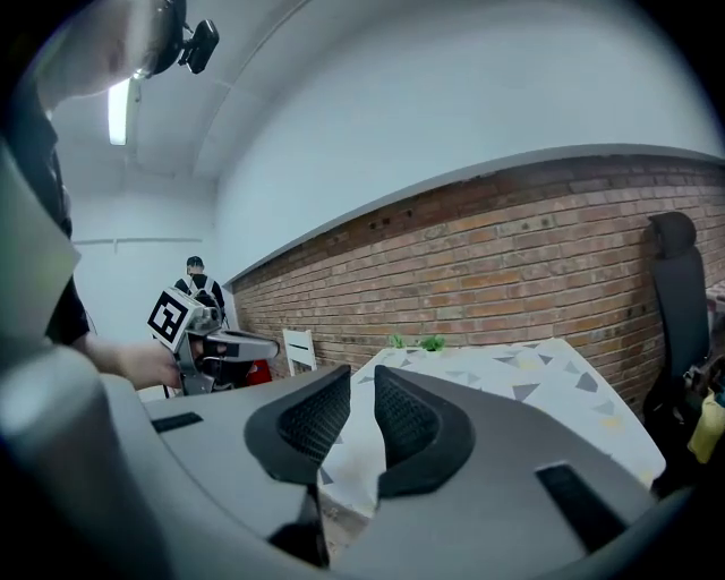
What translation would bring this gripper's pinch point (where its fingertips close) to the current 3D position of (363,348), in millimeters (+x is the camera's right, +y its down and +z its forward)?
(4, 290, 824)

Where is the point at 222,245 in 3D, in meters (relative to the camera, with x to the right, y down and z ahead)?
(-1.830, -0.547, 1.824)

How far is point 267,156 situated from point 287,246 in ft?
2.83

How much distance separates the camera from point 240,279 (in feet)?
6.12

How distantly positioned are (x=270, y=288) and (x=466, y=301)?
149.9cm

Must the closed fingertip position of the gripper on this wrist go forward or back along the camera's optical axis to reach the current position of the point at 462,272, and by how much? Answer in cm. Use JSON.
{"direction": "forward", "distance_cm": 52.5}

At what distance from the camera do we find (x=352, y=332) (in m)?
0.96

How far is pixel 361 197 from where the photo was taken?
2.265ft

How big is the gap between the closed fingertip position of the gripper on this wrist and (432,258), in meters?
0.68

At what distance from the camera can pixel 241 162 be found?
1430 millimetres

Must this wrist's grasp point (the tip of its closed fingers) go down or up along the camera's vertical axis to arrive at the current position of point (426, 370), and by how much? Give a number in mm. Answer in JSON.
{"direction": "down", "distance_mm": 244}

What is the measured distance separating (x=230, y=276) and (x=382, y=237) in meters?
1.86

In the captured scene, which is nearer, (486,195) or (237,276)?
(486,195)

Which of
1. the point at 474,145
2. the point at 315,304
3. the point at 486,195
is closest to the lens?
the point at 474,145

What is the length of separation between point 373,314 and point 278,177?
114.7 centimetres

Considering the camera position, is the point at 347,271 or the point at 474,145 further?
the point at 347,271

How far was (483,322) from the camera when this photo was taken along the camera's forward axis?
601 millimetres

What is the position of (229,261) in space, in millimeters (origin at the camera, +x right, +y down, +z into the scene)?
(-1562, -305, 1686)

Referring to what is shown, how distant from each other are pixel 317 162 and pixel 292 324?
1.14m

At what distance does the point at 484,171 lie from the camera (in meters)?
0.48

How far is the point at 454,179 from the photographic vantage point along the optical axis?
544 mm

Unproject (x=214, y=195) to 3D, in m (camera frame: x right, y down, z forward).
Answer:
(-2.425, -1.498, 2.063)

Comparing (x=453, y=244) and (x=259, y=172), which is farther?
(x=259, y=172)

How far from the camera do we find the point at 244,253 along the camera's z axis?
1.41 m

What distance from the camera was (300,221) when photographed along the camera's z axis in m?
0.92

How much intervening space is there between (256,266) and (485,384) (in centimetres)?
172.4

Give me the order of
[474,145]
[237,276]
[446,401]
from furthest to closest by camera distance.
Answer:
[237,276] → [474,145] → [446,401]
